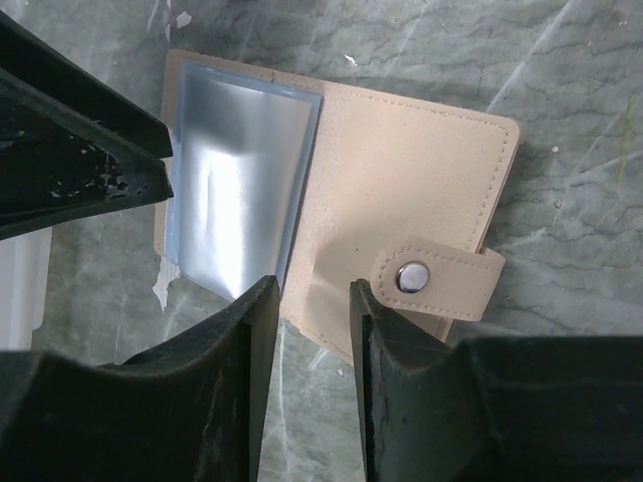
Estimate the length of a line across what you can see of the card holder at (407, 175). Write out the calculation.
True size ≈ 10.3 cm
Edges: (300, 330), (350, 86)
Apparent size = √((350 - 300)² + (330 - 86)²) = 249 px
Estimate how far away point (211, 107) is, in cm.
16.9
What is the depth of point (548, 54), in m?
0.13
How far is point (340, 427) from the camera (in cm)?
19.2
